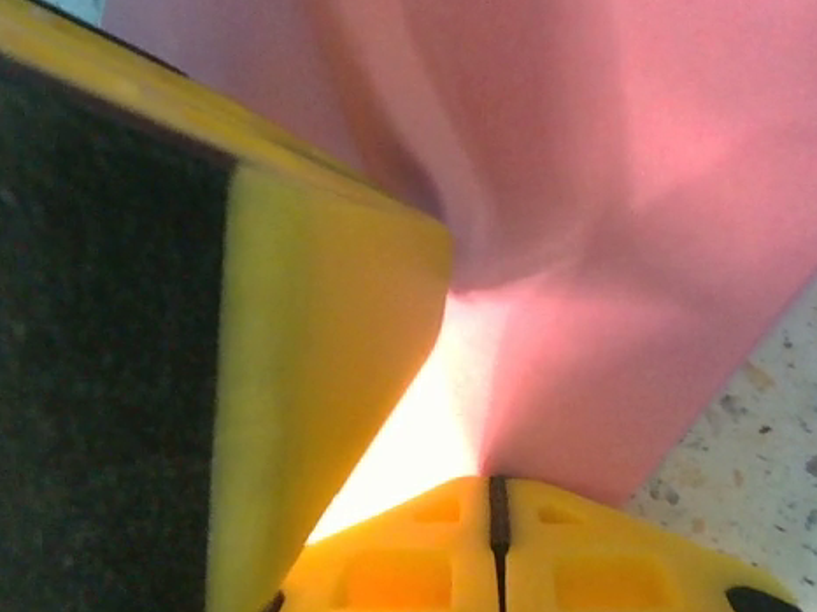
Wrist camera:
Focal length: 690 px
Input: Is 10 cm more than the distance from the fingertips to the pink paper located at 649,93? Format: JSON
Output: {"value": true}
